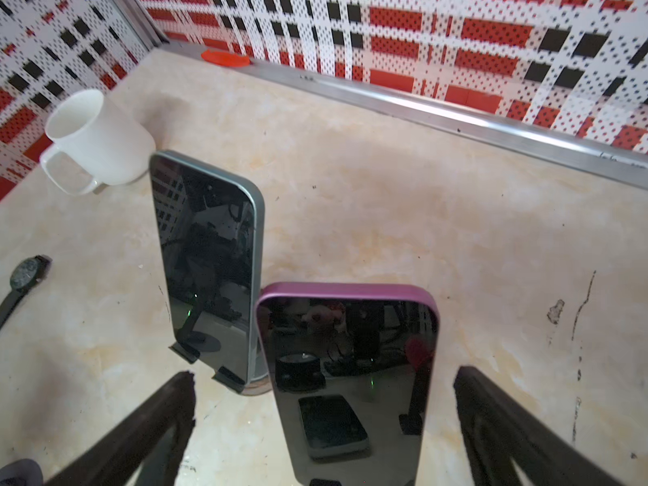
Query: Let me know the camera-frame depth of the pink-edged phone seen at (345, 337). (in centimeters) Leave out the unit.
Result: 10.7
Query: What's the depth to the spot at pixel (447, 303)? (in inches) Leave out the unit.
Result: 10.1
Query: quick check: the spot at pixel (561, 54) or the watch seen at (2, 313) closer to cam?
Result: spot at pixel (561, 54)
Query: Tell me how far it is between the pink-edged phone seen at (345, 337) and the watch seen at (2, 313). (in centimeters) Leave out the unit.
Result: 48.5
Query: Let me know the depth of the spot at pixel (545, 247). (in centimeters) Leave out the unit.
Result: 26.0
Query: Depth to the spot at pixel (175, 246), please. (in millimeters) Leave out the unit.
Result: 168
